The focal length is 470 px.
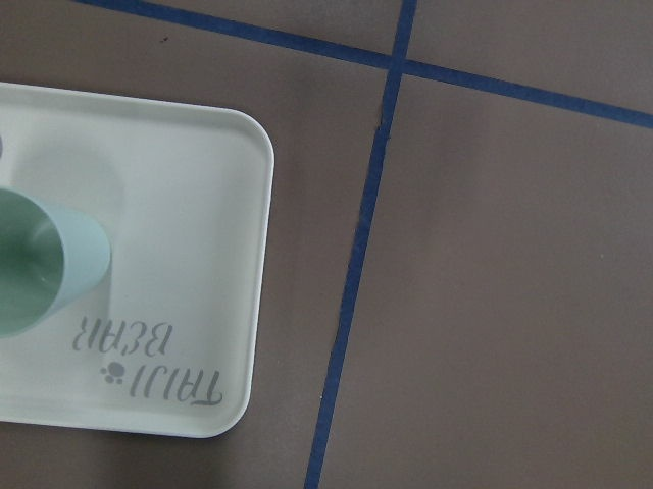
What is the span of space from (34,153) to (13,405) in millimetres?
173

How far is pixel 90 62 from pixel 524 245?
0.329 meters

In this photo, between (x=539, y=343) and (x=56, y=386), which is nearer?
(x=56, y=386)

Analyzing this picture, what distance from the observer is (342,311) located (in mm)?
336

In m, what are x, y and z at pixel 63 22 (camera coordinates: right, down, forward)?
(-0.177, -0.148, 0.315)

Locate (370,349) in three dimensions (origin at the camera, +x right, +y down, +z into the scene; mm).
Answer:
(31, 77, 339)

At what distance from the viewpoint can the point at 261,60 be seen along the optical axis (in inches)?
12.79

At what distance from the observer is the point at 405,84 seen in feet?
1.091

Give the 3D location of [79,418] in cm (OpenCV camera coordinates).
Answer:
(-17.0, 12.0, 32.2)

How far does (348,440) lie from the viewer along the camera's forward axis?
0.341 metres

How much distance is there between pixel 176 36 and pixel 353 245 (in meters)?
0.188

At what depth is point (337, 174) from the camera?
1.088 feet

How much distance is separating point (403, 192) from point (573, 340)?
0.169 meters

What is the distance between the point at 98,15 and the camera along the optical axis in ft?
1.037

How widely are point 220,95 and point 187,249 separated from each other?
0.108 metres

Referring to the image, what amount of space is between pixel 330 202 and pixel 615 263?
0.711 ft

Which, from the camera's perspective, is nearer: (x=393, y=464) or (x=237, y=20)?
(x=237, y=20)

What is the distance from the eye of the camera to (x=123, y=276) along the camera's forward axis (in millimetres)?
324

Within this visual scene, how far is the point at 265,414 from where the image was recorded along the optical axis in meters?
0.335

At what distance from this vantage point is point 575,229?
0.346 metres
